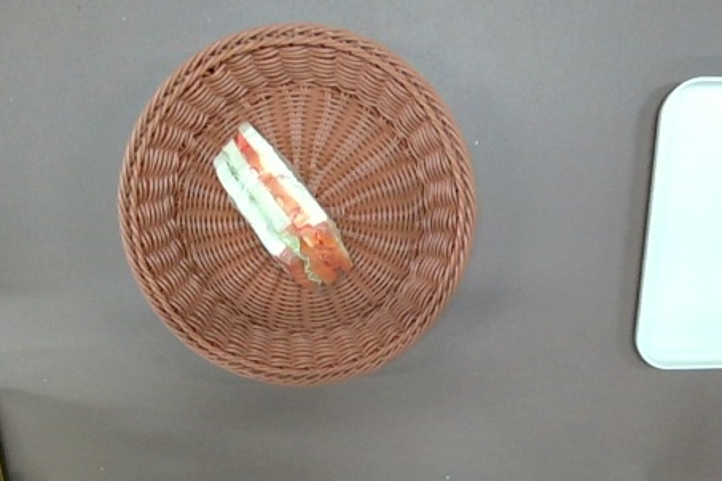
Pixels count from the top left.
<question>Point to a sandwich, then give the depth in centimetres.</question>
<answer>(282,225), 44.4 cm</answer>
